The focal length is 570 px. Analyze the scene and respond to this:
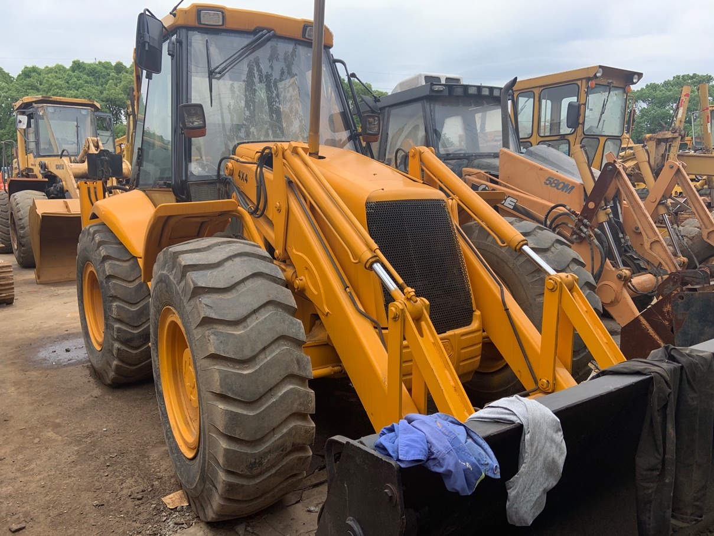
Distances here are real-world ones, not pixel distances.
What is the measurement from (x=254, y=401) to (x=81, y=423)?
2244mm

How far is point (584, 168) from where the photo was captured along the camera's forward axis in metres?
6.45

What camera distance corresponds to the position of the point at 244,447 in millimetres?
2529

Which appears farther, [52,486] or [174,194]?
[174,194]

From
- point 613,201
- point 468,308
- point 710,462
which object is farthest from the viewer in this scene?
point 613,201

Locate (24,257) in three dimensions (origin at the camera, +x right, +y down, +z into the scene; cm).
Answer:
(-642, -21, 1108)

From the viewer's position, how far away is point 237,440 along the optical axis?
2.54m

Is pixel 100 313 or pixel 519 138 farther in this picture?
pixel 519 138

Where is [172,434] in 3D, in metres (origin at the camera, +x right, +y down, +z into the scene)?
(-1.04, 0.94, 3.23)

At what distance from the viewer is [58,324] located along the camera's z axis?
692cm

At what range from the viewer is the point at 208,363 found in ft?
8.46

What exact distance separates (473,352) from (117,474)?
7.25 ft

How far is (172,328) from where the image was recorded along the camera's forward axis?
10.6 feet

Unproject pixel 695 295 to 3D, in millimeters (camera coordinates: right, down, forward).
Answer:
(2201, 177, 3732)

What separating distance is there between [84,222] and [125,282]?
1.89 meters

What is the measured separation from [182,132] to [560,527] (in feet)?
10.5

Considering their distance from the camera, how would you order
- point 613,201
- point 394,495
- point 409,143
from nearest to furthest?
point 394,495 → point 613,201 → point 409,143

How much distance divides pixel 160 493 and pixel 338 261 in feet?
5.36

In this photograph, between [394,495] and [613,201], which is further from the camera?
[613,201]

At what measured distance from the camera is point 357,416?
13.4ft

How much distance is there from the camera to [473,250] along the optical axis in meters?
3.43

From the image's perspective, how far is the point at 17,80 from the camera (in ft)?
122

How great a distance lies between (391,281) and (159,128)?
9.16 feet
